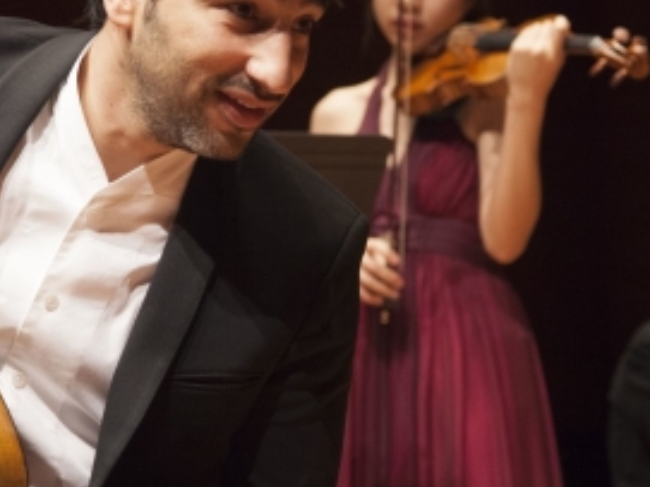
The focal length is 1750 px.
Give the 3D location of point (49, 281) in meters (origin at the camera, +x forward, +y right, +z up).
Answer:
(2.12, -0.33, -0.05)

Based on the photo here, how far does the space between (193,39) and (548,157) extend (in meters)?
3.84

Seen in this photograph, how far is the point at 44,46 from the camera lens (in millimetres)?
2240

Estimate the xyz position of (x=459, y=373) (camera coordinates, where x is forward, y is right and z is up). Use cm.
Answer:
(343, 26, -25)

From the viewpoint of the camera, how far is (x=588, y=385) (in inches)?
230

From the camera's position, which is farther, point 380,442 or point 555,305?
point 555,305

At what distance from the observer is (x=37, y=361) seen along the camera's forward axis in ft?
6.97

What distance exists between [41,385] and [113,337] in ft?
0.34

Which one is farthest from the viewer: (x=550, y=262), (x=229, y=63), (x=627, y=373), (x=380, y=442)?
(x=550, y=262)

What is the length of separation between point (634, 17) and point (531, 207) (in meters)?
2.33

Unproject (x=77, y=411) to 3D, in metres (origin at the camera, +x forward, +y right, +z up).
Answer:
(2.14, -0.30, -0.20)

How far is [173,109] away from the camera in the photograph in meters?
2.04

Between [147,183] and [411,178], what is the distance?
1.44 m

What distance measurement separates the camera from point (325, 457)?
216 centimetres

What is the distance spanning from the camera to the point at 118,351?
2142 millimetres

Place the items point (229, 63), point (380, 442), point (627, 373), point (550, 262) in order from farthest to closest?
point (550, 262)
point (627, 373)
point (380, 442)
point (229, 63)

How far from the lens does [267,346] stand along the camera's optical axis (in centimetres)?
210

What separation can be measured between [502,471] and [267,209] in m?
1.37

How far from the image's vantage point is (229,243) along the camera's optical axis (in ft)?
6.99

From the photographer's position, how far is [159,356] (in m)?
2.06

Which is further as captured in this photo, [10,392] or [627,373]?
[627,373]

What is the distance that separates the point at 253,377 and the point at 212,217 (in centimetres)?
20

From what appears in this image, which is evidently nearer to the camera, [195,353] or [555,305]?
[195,353]
